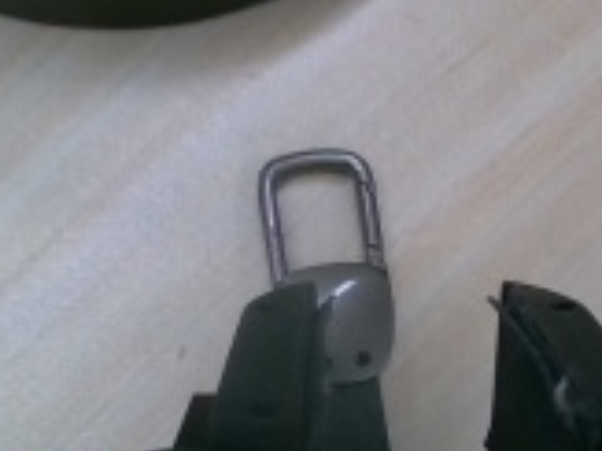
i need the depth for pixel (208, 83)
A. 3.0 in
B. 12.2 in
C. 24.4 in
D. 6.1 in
D.
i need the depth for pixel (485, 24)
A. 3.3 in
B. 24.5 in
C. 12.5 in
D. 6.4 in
D.
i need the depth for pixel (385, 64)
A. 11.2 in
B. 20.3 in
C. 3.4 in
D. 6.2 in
D.
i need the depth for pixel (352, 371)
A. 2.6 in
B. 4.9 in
B.
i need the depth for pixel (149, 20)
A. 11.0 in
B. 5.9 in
B.
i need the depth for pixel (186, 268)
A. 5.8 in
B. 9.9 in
A.
